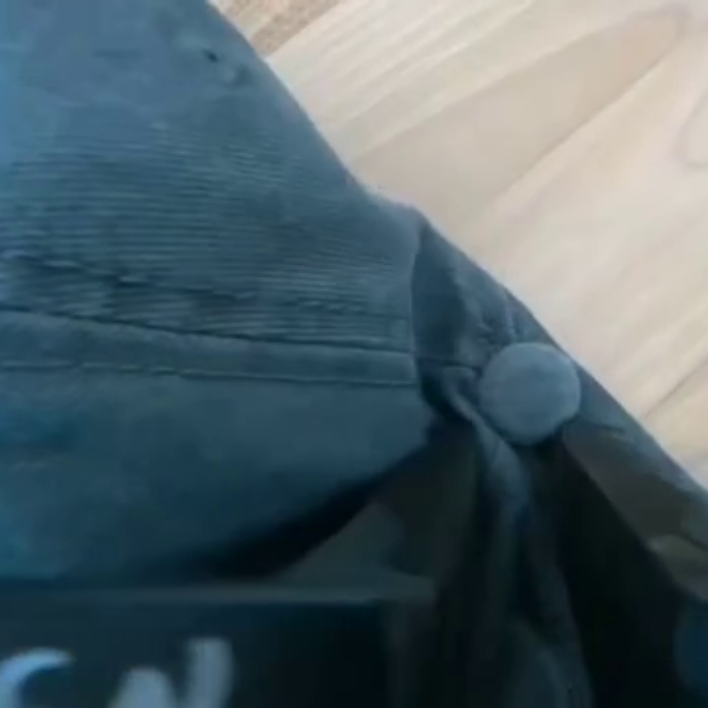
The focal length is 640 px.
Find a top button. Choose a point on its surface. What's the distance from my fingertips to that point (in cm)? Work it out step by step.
Where the fingertips would meet: at (501, 463), depth ≈ 10.9 cm
Top button: at (530, 386), depth ≈ 9.1 cm
Ahead = object depth - fingertip depth = 9.1 - 10.9 = -1.8 cm
Right of the fingertips ≈ 0.2 cm
Down from the fingertips ≈ -1.4 cm
Straight-line distance = √(ahead² + right² + down²) = √((-1.8)² + 0.2² + (-1.4)²) = 2.3 cm
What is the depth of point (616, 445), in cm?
9.1
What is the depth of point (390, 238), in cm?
9.1
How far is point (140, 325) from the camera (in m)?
0.077
